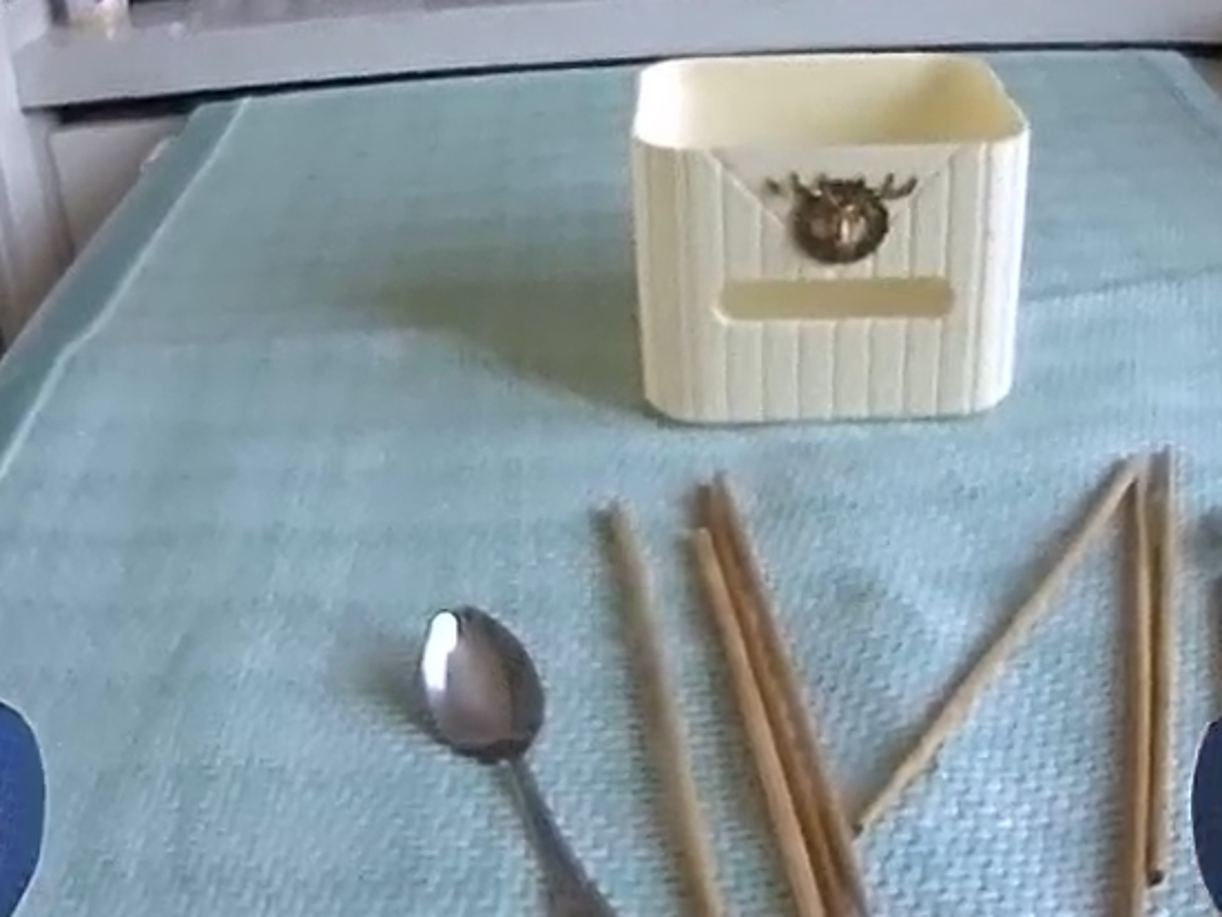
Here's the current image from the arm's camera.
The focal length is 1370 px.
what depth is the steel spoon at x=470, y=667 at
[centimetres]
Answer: 42.7 centimetres
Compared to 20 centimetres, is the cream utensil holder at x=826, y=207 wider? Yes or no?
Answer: no
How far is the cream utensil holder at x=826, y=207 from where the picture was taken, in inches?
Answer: 21.1 inches
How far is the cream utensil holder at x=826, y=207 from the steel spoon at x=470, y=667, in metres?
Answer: 0.231 metres
